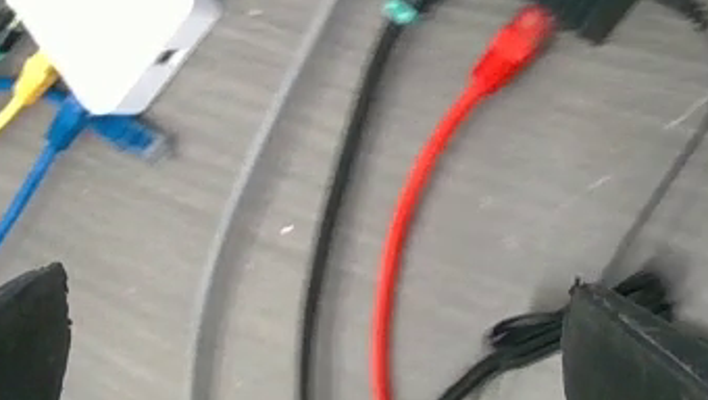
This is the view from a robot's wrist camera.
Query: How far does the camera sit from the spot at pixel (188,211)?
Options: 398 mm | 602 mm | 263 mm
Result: 398 mm
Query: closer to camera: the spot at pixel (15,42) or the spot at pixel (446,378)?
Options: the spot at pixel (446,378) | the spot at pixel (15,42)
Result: the spot at pixel (446,378)
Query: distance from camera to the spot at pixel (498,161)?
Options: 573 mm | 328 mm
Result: 328 mm
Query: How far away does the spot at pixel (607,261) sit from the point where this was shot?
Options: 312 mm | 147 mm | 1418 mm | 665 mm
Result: 312 mm
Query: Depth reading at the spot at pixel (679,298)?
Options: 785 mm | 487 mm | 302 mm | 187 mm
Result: 302 mm
